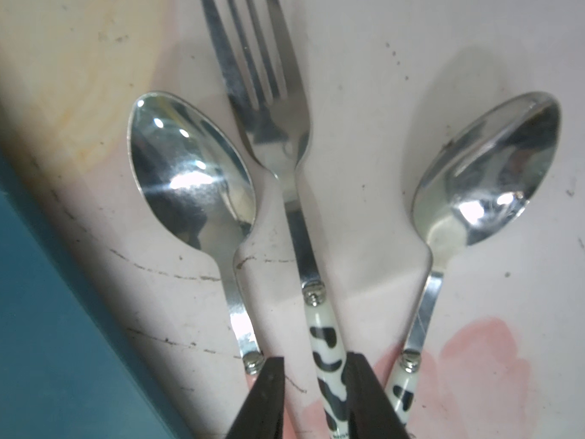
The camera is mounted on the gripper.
For alignment with the fork, how much vertical motion in the tool frame does the gripper need, in inches? -> 2.8 inches up
Would a 3 inches advance of the TCP along its approach vector fall short of the fork? -> no
Does aligning the hand with the fork involve moving right? -> no
Do we move right or left to line up with the spoon at (x=482, y=178)? -> right
Estimate how far from the lens the spoon at (x=482, y=178) is. (Unit: inches) -> 3.2 inches
